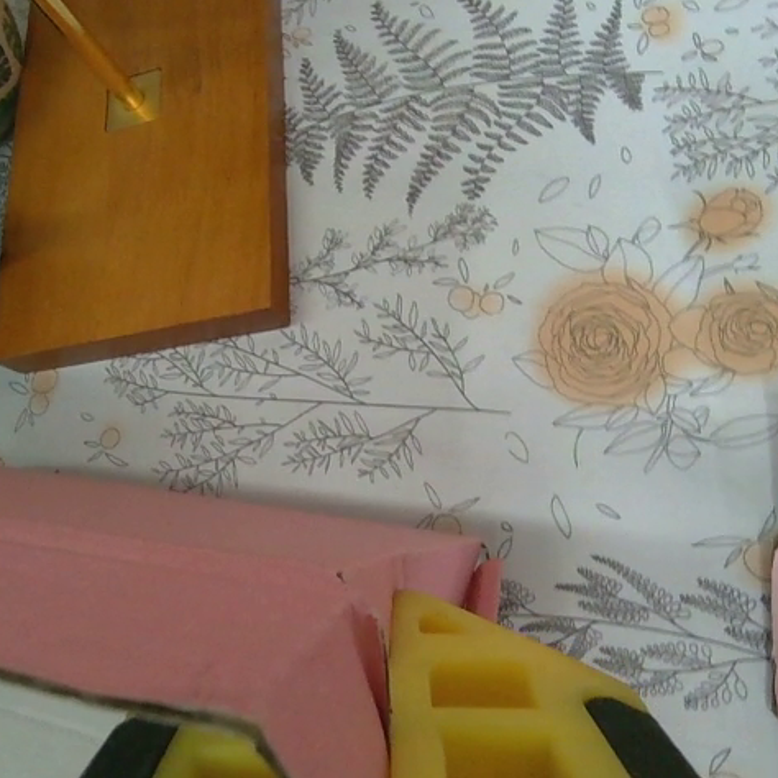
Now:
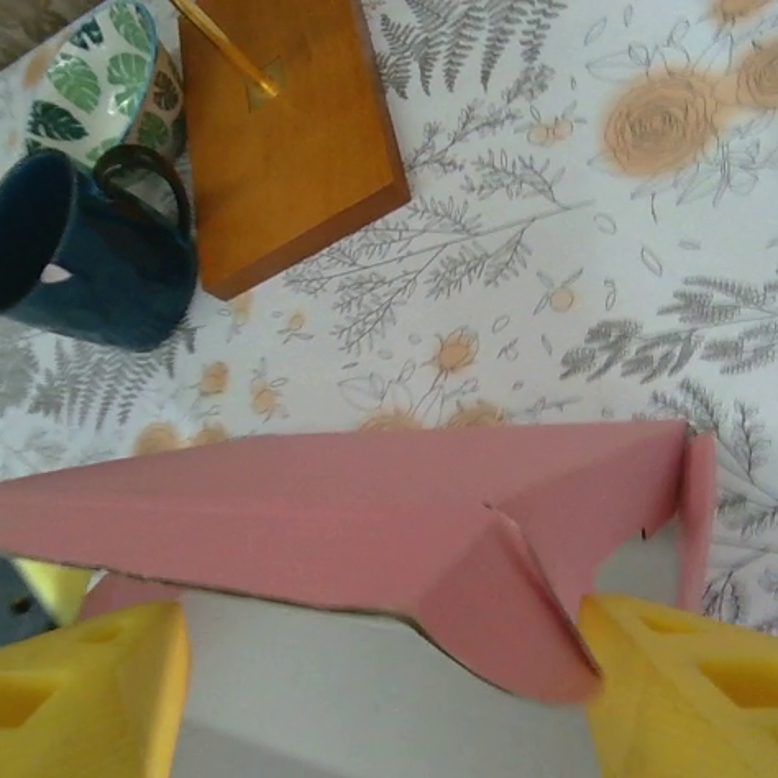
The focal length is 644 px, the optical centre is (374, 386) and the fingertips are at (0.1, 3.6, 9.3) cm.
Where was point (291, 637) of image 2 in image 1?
out of view
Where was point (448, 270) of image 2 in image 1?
[317, 437]
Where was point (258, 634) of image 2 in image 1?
out of view
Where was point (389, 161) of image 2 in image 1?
[271, 276]
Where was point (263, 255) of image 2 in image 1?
[82, 341]
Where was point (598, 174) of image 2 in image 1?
[521, 378]
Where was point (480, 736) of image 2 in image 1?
out of view
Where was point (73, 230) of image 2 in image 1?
out of view
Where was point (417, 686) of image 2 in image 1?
out of view
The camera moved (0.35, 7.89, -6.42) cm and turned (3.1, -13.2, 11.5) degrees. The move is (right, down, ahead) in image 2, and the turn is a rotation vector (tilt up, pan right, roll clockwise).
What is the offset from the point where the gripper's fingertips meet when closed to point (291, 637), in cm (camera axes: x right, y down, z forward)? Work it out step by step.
Same point in image 1: out of view, so can't triangulate
Depth ~ 26.8 cm
Right of the camera = (x - centre x) * depth / focal length = (291 - 374) * 26.8 / 644 = -3.5 cm
Down from the camera = (y - centre y) * depth / focal length = (637 - 386) * 26.8 / 644 = 10.4 cm
Offset = (right, down, depth) - fingertips = (-3.5, 10.4, 26.8) - (0.1, 3.6, 9.3) = (-3.6, 6.8, 17.5) cm
Between the fingers? no
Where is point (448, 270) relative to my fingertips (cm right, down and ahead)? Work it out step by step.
Same point in image 1: (317, 437)
Lens distortion: small
Corrected for the turn = (317, 437) rotated by (-3.1, 13.2, -11.5) degrees = (480, 468)
Parallax in y = 468 - 270 = 198 px
Pixels from centre = 468 - 386 = 82 px
Depth = (focal length * move down - pixels from centre * move ahead) / parallax = (644 * 7.89 - 82 * (-6.42)) / 198 = (5081.16 - (-526.44)) / 198 = 5607.6 / 198 = 28.3 cm
Right of the camera = (x - centre x) * depth / focal length = (448 - 374) * 28.3 / 644 = 3.3 cm
Down from the camera = (y - centre y) * depth / focal length = (270 - 386) * 28.3 / 644 = -5.1 cm
Offset = (right, down, depth) - fingertips = (3.3, -5.1, 28.3) - (0.1, 3.6, 9.3) = (3.2, -8.7, 19.0) cm
Between the fingers? no
